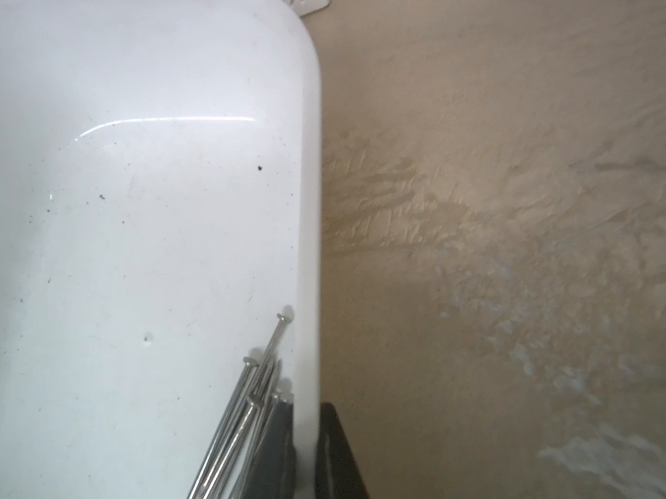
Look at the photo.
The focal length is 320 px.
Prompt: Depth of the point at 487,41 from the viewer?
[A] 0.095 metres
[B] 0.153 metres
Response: B

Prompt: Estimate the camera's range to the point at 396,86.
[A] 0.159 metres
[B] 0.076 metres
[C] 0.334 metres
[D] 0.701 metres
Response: A

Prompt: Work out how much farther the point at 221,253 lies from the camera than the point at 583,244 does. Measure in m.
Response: 0.024 metres

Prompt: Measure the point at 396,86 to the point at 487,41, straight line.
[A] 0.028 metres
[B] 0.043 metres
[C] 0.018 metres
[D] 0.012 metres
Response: B

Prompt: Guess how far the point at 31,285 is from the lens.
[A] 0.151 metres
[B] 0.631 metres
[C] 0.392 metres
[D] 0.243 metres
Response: A

